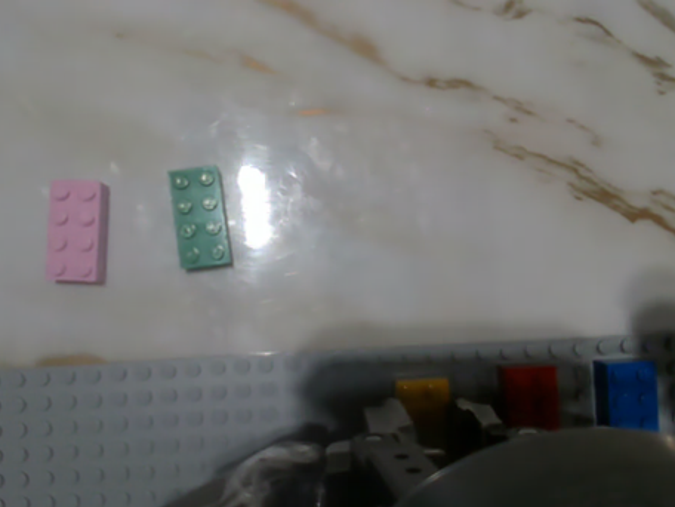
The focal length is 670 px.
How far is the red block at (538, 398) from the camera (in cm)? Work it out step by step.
Actual size ≈ 1.7 cm
Edge pixels: (504, 398), (558, 398)
Size in pixels = 558 − 504 = 54 px
Depth = focal length × actual size ÷ size in pixels = 670 × 1.7 ÷ 54 = 21.1 cm
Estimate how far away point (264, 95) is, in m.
0.225
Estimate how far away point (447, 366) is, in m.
0.221
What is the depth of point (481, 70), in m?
0.228
